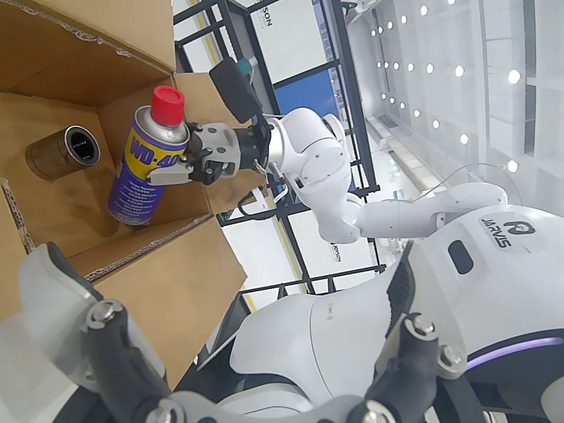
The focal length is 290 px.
If you measured the brown cylinder at column 62, row 150 with a tape, what would you get along its longest side? Tell me briefly.

Probably 0.086 meters.

What gripper opening do I need for the brown cylinder at column 62, row 150? Tell me briefly.

Around 0.049 meters, I'd say.

